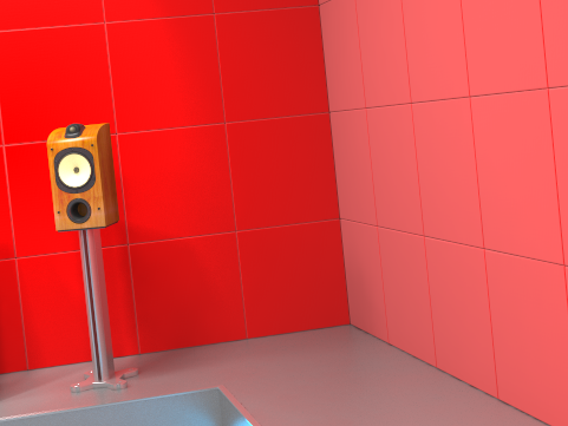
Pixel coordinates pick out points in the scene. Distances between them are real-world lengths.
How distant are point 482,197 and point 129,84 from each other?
1.86 meters

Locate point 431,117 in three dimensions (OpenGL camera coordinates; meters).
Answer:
(0.52, 0.34, -3.76)

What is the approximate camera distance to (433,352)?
4026mm

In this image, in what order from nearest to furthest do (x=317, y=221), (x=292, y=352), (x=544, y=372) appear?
(x=544, y=372) → (x=292, y=352) → (x=317, y=221)

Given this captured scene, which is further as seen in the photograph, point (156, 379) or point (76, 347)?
point (76, 347)

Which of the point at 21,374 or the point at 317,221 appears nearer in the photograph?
the point at 21,374

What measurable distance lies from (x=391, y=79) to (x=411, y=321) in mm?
958

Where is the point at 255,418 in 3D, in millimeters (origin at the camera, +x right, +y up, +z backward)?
(-97, -689, -3558)

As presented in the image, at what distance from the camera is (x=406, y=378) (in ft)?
12.8

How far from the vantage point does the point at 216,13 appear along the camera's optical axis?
472 centimetres

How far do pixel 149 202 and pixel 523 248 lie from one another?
6.51 ft

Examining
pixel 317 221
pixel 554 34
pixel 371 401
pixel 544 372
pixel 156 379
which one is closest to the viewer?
pixel 554 34

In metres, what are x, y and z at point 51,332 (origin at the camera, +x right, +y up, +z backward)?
(-1.03, -0.53, -4.61)

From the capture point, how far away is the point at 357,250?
4752 mm

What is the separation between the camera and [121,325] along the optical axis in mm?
4694

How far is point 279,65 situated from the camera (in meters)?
4.81

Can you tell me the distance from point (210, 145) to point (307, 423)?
1.68m

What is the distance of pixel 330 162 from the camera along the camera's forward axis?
4.91 m

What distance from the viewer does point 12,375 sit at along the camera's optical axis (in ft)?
14.8

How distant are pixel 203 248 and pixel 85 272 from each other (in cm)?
77

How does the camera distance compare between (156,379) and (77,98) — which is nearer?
(156,379)

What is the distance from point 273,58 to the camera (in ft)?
15.8

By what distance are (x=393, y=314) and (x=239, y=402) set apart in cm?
92
